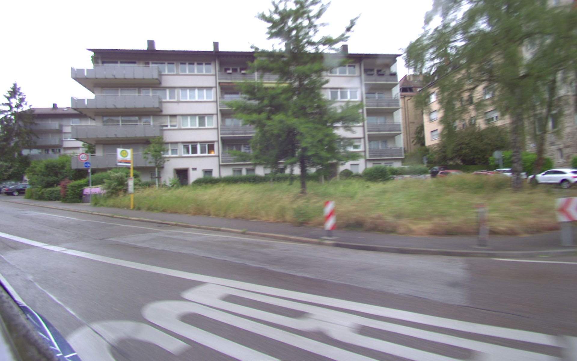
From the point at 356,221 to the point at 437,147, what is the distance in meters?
43.6

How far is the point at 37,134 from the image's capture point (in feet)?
187

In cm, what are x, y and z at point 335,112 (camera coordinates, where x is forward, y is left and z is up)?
(1388, -237, 302)

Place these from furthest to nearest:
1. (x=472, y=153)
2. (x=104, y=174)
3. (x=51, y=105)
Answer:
(x=51, y=105) > (x=472, y=153) > (x=104, y=174)

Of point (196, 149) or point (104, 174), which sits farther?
point (196, 149)

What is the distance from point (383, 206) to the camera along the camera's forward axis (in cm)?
966

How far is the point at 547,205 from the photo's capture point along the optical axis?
10.6 m

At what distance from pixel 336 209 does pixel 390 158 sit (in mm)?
26691

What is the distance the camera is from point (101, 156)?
28515 mm

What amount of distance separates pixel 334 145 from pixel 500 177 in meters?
11.3

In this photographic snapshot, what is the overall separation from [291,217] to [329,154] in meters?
4.62

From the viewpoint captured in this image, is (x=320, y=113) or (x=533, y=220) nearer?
(x=533, y=220)

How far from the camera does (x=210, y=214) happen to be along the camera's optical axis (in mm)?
10998

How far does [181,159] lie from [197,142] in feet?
7.82

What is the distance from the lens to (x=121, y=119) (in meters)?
30.4

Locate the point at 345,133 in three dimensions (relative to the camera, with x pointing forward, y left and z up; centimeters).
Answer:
(1506, -309, 224)

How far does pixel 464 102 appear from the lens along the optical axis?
13269mm

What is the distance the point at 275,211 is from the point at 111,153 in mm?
24325

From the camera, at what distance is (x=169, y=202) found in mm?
14916

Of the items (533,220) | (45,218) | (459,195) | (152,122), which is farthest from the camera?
(152,122)

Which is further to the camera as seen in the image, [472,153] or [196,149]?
[472,153]

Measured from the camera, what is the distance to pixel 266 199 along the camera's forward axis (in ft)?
38.7

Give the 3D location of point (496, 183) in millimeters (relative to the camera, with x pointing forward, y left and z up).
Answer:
(18503, -13125, -217)
